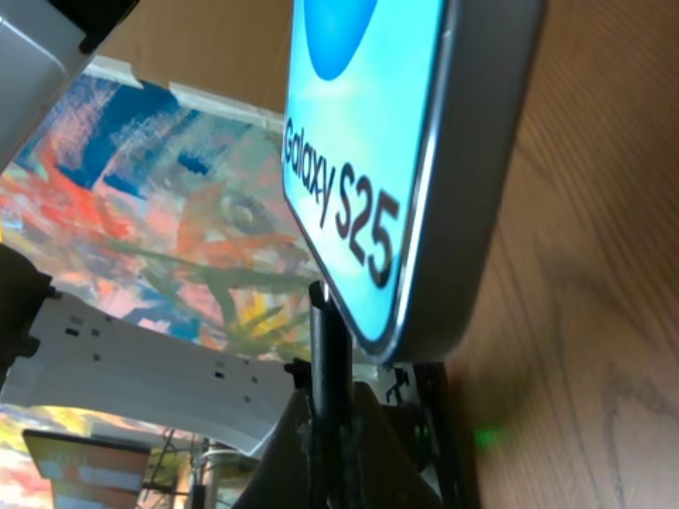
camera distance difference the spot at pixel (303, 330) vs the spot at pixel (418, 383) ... 34.4 in
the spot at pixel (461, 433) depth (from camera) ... 16.4 in
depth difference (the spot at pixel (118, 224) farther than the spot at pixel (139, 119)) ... 7.1 in
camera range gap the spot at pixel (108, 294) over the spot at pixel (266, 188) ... 8.7 in
